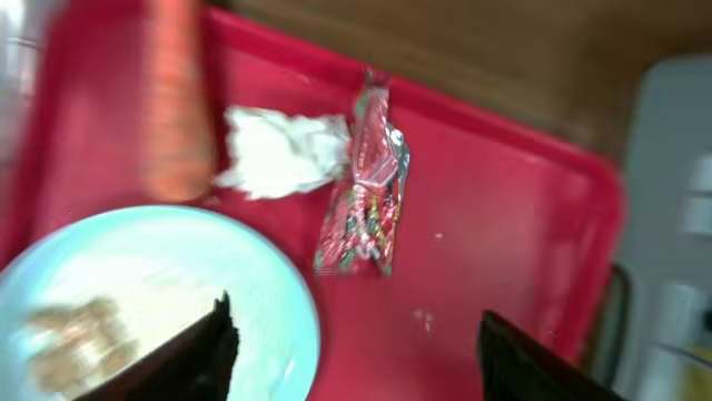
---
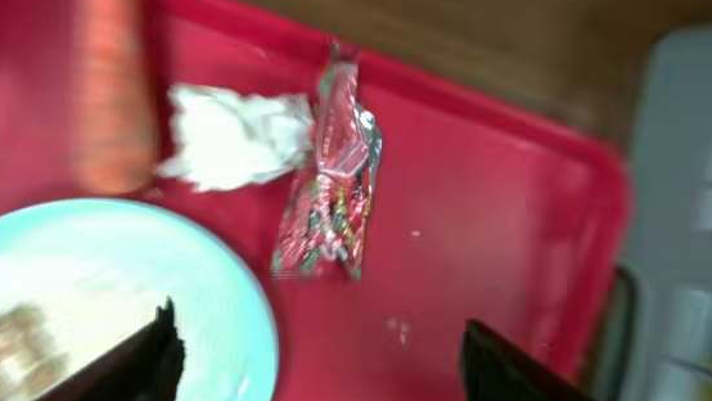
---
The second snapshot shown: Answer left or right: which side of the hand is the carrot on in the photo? Left.
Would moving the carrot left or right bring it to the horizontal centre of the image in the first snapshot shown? Right.
